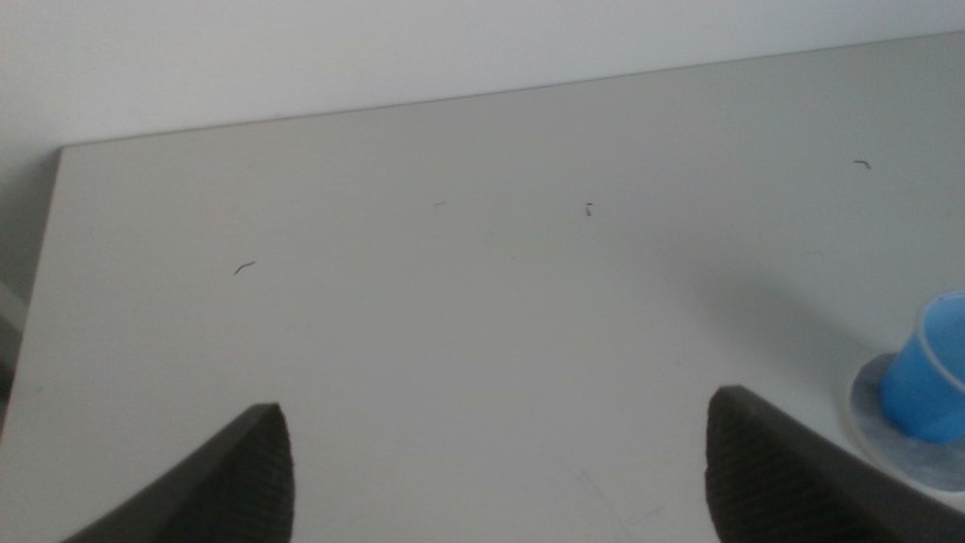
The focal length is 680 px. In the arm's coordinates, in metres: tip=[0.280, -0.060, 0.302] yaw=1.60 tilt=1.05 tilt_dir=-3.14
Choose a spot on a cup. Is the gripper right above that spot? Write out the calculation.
Cup: pixel (923, 383)
Going straight down, the gripper lands: below the picture
Error right in the picture: about 0.234 m
Error up in the picture: about 0.121 m
Picture right, in the arm's axes = (cos(yaw), sin(yaw)) = (cos(1.60), sin(1.60)) = (-0.029, 1.000)
Picture up, in the arm's axes = (-sin(yaw), cos(yaw)) = (-1.000, -0.029)
Move = error right * picture right + error up * picture up = 0.234 * (-0.029, 1.000) + 0.121 * (-1.000, -0.029) = (-0.128, 0.230) m
Target = tip + move = (0.280, -0.060) + (-0.128, 0.230) = (0.152, 0.170) m
Length of the move = sqrt((-0.128)^2 + 0.230^2) = 0.263 m
Lined up (within 0.02 m)? 0.263 >= 0.02, so no
